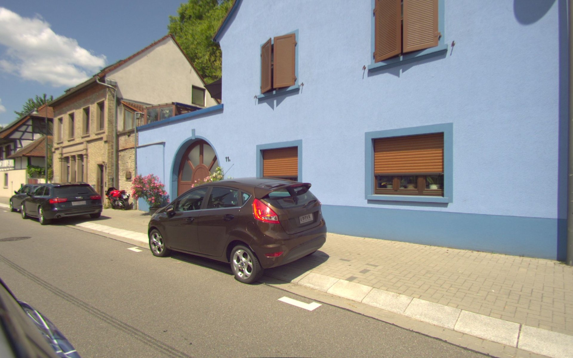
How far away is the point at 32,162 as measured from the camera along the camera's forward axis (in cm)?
2559

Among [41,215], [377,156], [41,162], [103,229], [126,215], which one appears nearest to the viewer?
[377,156]

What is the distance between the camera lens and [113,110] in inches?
640

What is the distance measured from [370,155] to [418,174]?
42.1 inches

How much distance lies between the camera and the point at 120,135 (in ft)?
53.3

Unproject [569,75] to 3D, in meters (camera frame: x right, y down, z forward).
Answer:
(4.50, -1.56, 4.65)

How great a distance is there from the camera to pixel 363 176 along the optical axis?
690 centimetres

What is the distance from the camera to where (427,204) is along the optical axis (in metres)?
5.98

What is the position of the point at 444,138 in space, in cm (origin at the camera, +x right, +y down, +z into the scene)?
(323, -76, 590)

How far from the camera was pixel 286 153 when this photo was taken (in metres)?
8.64

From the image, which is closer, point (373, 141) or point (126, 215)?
point (373, 141)

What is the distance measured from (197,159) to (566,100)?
40.3 feet

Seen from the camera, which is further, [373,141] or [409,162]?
[373,141]

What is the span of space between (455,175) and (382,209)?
1.60m

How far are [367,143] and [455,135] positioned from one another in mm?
1771

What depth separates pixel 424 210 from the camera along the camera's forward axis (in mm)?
6023

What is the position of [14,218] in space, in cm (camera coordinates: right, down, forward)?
(-1146, 170, 1276)

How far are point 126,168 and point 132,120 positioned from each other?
252 centimetres

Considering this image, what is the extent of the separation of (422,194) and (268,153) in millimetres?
4560

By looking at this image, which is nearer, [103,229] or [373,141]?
[373,141]

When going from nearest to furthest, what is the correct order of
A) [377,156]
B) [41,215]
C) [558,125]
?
[558,125]
[377,156]
[41,215]

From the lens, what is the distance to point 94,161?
17.2 meters

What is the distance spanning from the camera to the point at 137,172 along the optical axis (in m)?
14.6
